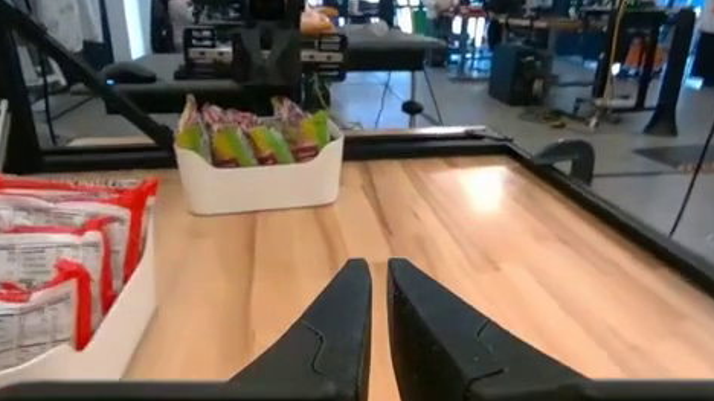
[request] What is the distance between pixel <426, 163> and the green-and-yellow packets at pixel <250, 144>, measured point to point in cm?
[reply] 30.4 centimetres.
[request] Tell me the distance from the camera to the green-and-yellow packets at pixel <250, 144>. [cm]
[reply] 54.9 centimetres.
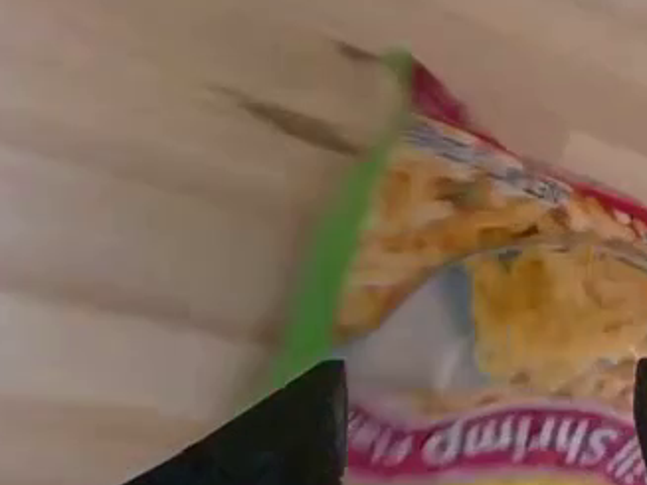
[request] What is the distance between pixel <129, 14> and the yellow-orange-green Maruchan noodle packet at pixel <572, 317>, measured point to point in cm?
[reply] 11.2 centimetres.
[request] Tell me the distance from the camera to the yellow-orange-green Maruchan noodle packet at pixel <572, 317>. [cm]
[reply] 12.7 centimetres.
